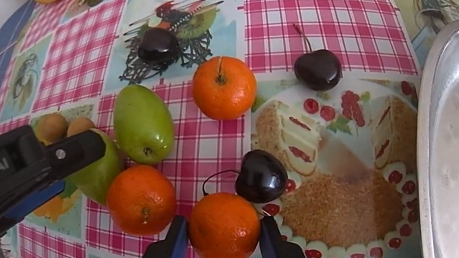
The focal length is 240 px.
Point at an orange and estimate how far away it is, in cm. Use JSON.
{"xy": [223, 225], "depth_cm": 10.5}
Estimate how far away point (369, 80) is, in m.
0.13
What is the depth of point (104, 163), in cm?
13.7
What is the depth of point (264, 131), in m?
0.14
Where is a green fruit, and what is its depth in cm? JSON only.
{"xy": [142, 119], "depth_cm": 12.9}
